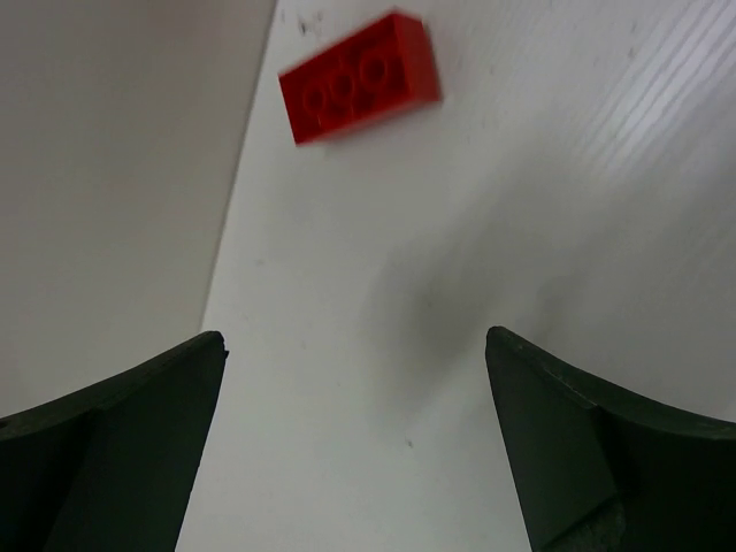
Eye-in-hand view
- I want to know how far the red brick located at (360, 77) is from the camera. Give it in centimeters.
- ~17.6 cm
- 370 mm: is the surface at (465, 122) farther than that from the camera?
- no
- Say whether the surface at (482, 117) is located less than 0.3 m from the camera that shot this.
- yes
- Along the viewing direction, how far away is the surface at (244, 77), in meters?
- ~0.232 m
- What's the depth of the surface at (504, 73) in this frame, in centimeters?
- ~16.7 cm
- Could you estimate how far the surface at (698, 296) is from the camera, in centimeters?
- ~14.9 cm
